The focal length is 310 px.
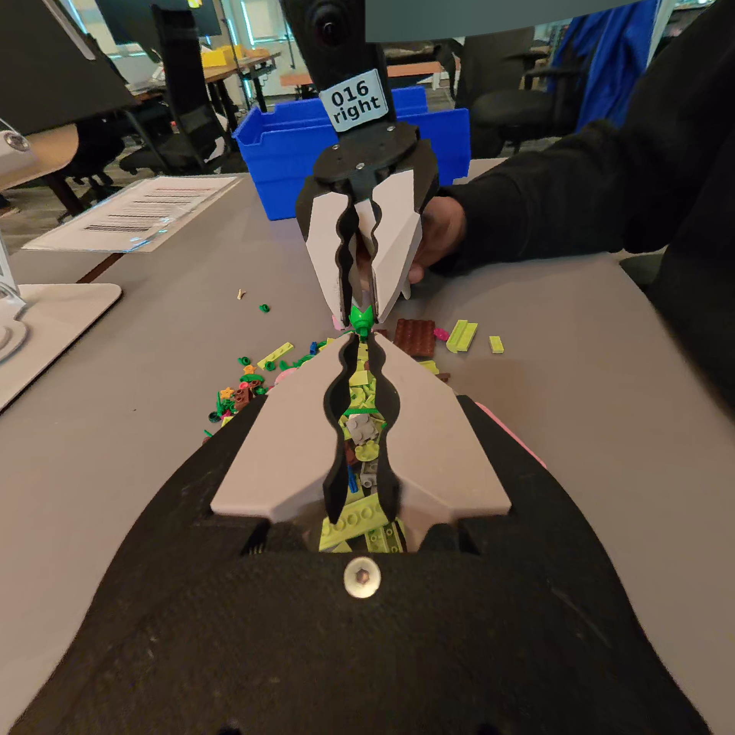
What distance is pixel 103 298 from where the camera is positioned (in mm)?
330

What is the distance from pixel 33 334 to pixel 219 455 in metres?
0.36

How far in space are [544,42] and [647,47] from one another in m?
4.06

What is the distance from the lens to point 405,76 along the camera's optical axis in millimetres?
1296

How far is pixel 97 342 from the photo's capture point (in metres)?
0.29

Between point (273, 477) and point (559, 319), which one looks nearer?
point (273, 477)

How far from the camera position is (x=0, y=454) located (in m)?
0.21

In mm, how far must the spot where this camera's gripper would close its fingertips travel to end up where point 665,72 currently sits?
362

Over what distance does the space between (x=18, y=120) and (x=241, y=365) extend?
243mm

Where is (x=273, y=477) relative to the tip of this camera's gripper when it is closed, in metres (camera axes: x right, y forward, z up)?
(-0.021, -0.082, -0.040)

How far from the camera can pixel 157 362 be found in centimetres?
26.3

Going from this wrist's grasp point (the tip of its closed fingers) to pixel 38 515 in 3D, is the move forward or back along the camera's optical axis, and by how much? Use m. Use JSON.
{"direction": "forward", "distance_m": 0.030}

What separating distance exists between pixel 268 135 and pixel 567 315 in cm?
37.7

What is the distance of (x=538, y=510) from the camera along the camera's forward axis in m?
0.06

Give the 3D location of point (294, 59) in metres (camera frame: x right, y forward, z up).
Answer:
(-0.976, 4.103, 4.093)

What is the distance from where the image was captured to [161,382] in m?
0.25

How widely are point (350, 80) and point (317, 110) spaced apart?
15.91 inches

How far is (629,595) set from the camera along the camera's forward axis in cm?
13.9

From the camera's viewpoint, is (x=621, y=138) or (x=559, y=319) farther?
(x=621, y=138)

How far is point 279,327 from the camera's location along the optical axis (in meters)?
0.28

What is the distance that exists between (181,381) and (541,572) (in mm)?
265

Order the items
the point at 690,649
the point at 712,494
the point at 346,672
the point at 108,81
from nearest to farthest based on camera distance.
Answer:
the point at 346,672, the point at 690,649, the point at 712,494, the point at 108,81

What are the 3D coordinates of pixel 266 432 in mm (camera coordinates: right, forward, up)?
(-27, 82, -17)

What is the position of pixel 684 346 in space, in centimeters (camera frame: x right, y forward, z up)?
(23.9, 23.2, 1.6)

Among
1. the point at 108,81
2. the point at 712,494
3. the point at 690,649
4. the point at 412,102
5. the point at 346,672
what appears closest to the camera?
the point at 346,672

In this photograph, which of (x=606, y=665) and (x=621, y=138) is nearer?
(x=606, y=665)

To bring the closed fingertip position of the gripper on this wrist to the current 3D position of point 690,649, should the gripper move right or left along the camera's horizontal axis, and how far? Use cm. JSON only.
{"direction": "right", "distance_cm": 13.2}
